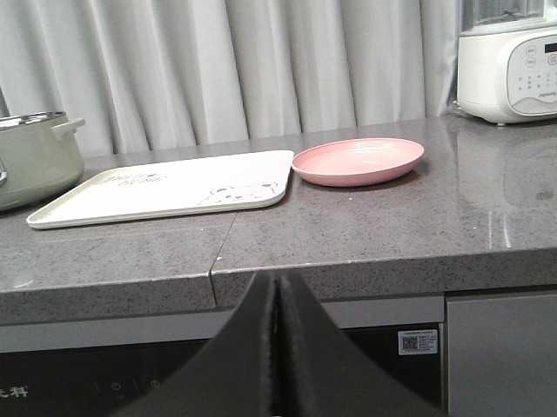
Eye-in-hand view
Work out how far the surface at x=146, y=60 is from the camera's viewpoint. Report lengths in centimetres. 100.7 centimetres
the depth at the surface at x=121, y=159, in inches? 40.0 inches
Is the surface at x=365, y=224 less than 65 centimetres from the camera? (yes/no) yes
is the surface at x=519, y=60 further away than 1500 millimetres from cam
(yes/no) no
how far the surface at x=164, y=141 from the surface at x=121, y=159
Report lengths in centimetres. 11.5 centimetres
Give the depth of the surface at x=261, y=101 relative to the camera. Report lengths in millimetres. 1018 millimetres
